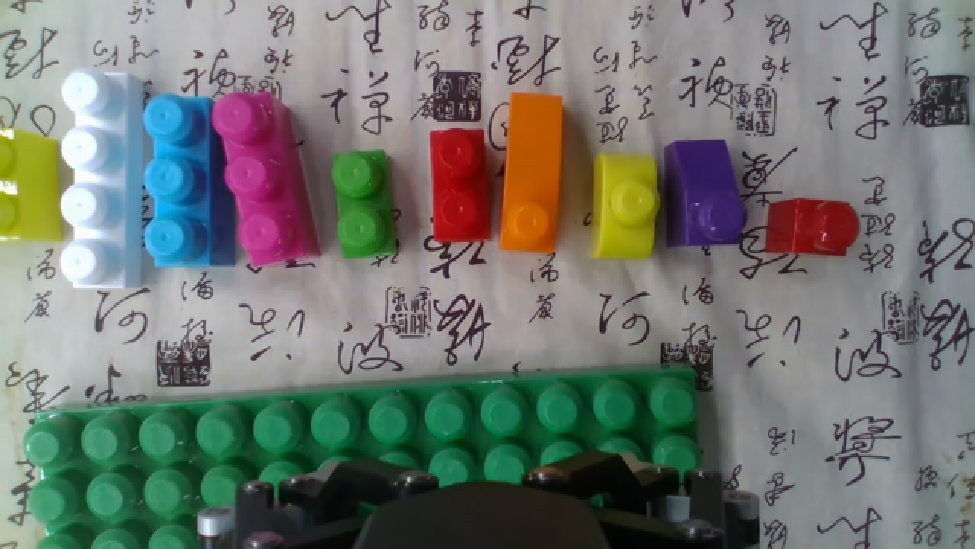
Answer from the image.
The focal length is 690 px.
What would the pink block near (252,121) measure tip to tip? Roughly is fine. Tell me briefly. Approximately 4 inches.
So how long's the yellow brick near (625,185)? Roughly is fine. Tell me briefly. Somewhere around 2 inches.
Looking at this photo, what's the depth of the yellow brick near (625,185)? Roughly is fine. Tell me briefly. 15 inches from the camera.
